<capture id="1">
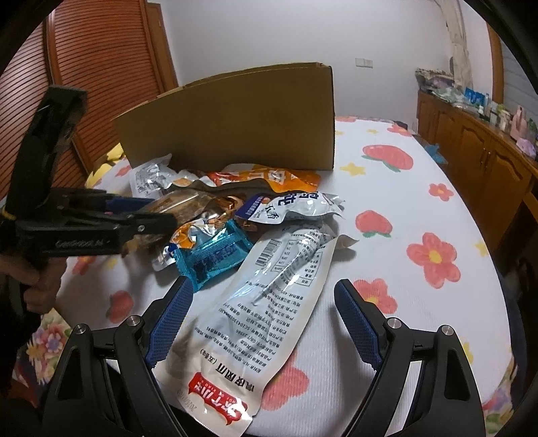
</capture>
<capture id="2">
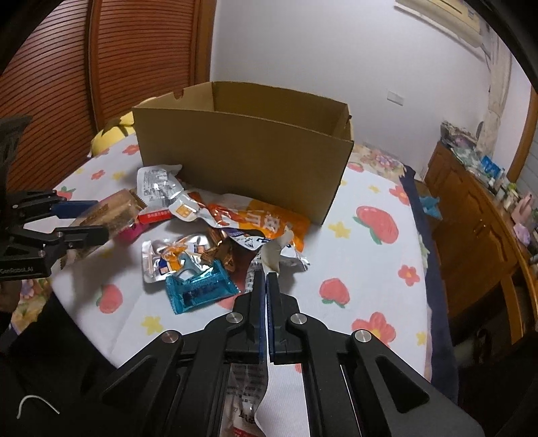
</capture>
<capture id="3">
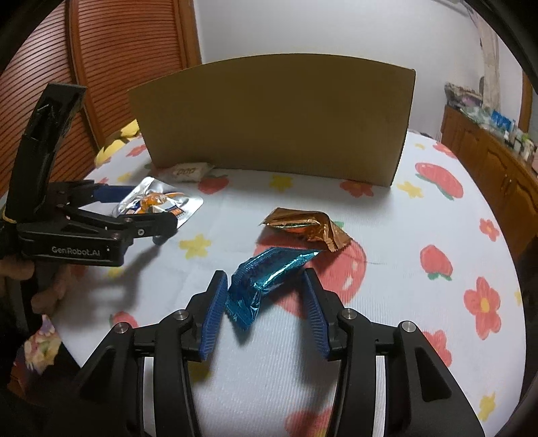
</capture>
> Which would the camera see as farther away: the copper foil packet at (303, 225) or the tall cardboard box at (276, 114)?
The tall cardboard box
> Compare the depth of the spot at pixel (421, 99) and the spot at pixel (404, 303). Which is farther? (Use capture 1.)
The spot at pixel (421, 99)
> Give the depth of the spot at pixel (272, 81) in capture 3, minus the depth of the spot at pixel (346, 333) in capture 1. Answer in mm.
35 millimeters
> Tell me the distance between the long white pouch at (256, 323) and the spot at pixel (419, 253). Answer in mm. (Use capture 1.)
Roughly 137 millimeters
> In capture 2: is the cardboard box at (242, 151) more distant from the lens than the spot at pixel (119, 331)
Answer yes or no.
Yes
